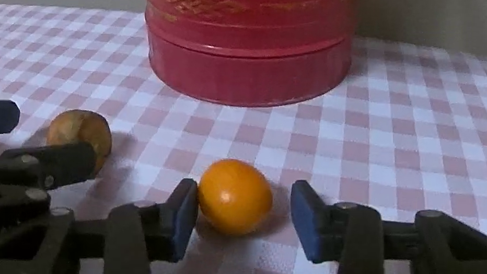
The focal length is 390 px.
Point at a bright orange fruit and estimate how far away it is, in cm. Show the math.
Position in the image: (234, 195)
Endpoints: (205, 171), (261, 221)
Apparent size = sqrt((261 - 205)^2 + (221 - 171)^2) = 75 px
Actual size: about 2.8 cm
Depth = focal length * actual size / apparent size = 390 * 2.8 / 75 = 14.6 cm
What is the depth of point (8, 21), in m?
0.354
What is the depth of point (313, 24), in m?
0.224
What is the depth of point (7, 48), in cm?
30.5
